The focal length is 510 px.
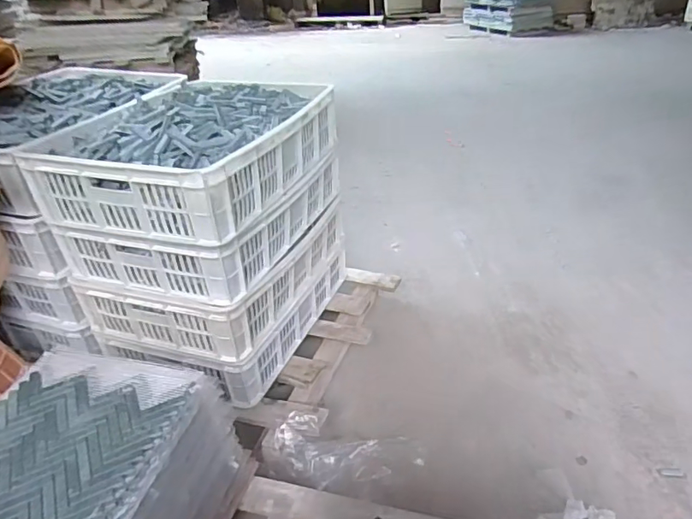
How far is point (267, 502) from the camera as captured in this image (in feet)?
3.305

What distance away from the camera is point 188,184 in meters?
0.868

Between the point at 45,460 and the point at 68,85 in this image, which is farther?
the point at 68,85

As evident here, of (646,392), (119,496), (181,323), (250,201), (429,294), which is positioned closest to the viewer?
(119,496)

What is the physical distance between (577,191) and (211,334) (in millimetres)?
1901

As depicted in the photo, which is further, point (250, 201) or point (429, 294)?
point (429, 294)

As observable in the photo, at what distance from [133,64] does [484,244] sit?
178.4 cm

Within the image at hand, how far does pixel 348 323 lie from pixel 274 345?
283mm

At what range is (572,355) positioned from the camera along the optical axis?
139.1cm

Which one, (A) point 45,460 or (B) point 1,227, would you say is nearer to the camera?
(A) point 45,460

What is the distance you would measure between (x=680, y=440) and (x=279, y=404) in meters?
0.943

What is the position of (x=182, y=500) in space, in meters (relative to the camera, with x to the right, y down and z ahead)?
(-0.258, 0.387, 0.816)

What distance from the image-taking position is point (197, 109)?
3.588ft

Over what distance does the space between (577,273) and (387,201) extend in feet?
3.067

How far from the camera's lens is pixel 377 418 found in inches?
49.89

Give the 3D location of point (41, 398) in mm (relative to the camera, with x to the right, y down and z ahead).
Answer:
(-484, 226, 847)

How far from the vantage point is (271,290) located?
46.98 inches

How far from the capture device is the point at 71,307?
1231 mm

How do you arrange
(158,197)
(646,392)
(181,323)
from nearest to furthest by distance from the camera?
(158,197)
(181,323)
(646,392)

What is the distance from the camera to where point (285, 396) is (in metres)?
1.285

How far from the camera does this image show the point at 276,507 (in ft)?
3.285

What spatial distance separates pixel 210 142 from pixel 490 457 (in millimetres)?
891

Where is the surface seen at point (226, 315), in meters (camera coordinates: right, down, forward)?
(-0.239, 0.116, 1.054)
